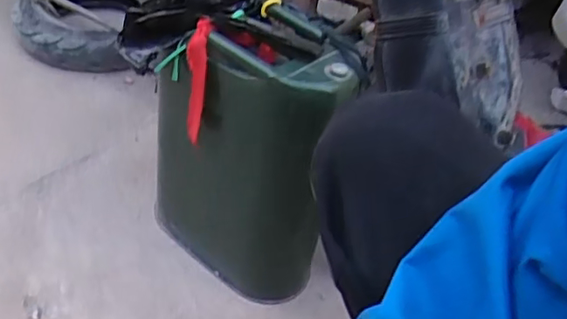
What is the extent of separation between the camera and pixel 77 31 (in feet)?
3.859

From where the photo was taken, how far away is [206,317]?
80.7 centimetres

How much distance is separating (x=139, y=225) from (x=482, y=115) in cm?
58.1

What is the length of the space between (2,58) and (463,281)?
110.0 cm

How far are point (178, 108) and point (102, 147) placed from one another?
0.376 m

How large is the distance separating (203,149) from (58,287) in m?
0.290

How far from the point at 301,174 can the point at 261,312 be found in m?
0.250

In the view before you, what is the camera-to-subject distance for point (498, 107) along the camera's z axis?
3.288 ft

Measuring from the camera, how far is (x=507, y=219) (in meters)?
0.376

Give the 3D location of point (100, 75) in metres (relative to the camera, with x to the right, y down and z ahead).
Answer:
(-0.378, -0.173, 1.201)

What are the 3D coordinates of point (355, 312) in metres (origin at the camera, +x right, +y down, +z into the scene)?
(0.054, 0.117, 0.460)

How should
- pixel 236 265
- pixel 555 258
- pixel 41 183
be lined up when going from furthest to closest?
1. pixel 41 183
2. pixel 236 265
3. pixel 555 258

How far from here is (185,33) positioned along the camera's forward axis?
2.208 feet

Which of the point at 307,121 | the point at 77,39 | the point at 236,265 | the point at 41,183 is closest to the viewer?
the point at 307,121

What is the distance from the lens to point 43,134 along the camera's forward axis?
1.008 meters

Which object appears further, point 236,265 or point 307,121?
point 236,265

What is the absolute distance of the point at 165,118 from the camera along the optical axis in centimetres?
73.0

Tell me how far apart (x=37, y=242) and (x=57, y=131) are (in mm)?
250

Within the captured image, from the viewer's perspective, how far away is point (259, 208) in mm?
745

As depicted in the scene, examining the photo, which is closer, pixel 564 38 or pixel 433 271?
pixel 433 271

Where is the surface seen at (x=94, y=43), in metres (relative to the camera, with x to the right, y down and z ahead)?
(-0.381, -0.235, 1.176)

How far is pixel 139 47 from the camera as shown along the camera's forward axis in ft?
2.203
